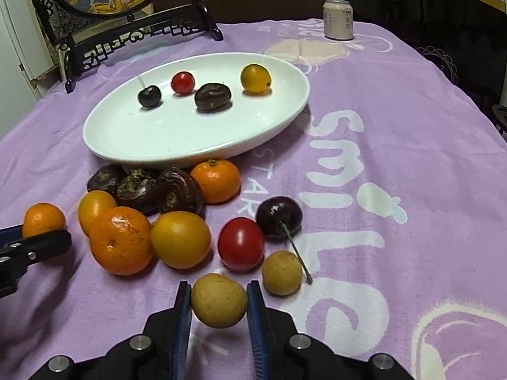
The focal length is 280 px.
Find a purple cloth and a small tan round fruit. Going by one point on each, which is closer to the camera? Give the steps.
Purple cloth: pixel (427, 178), depth ~ 18.6 cm
Small tan round fruit: pixel (219, 300), depth ~ 10.6 cm
Depths: 10.6 < 18.6
Answer: small tan round fruit
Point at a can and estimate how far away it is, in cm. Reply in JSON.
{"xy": [338, 20], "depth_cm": 42.0}
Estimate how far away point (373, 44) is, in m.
0.41
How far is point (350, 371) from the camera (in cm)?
6.6
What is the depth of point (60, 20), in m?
1.16
